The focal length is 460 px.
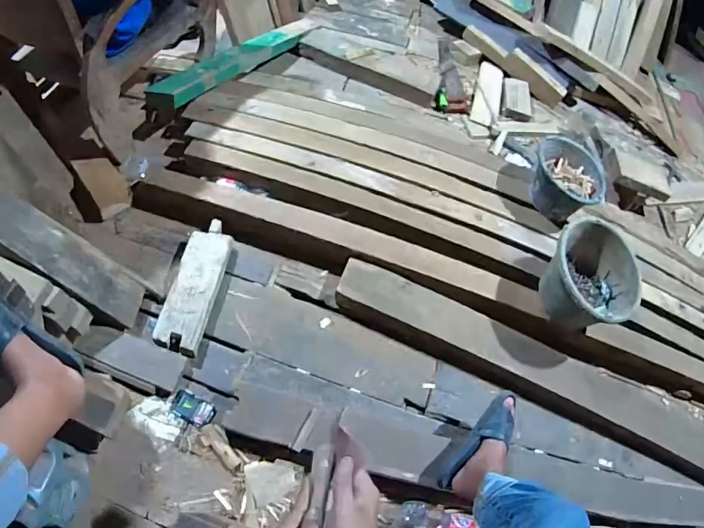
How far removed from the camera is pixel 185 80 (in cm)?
126.5

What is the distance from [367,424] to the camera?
1016mm

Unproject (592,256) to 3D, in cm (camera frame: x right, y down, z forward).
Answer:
(67.1, -2.9, 114.9)

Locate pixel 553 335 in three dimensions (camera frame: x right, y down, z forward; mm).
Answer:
(571, 185, 1188)

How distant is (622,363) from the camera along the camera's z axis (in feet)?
4.043

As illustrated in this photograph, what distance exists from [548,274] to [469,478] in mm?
515

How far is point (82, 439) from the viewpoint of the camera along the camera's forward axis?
2.909 ft

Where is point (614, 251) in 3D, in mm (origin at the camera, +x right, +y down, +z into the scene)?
(731, -42, 1117)

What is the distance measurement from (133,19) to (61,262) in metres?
0.659

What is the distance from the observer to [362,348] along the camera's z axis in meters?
1.149

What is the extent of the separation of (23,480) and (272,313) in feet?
2.707

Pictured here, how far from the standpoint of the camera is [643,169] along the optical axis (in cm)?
150.6

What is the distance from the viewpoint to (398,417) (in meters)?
1.077

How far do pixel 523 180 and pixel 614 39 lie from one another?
124.0 cm

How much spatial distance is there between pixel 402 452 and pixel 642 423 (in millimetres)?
862

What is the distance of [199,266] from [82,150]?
1.913 feet

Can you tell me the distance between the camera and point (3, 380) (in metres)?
0.497

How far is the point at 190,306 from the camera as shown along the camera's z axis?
1.067 meters
